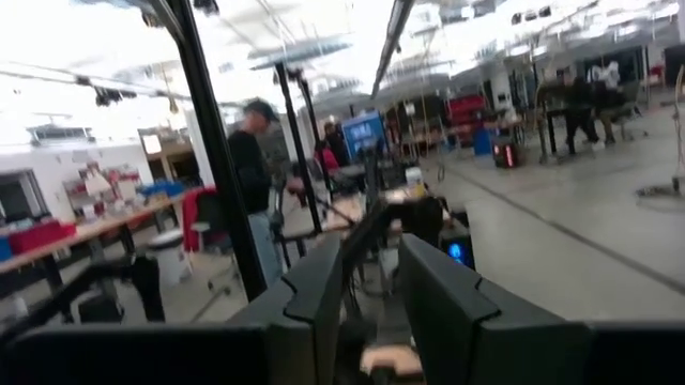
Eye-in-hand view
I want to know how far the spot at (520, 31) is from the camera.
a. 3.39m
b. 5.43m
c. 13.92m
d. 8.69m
b
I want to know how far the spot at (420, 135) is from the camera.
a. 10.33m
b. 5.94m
b
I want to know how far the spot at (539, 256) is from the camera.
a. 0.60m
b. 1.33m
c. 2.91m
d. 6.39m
c
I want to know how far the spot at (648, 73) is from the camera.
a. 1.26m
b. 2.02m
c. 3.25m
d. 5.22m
d
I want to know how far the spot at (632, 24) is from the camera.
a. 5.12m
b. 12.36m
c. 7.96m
a
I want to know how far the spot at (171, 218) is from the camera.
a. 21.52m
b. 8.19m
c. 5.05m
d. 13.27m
c
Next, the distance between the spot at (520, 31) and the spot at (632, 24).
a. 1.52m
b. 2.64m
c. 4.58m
a
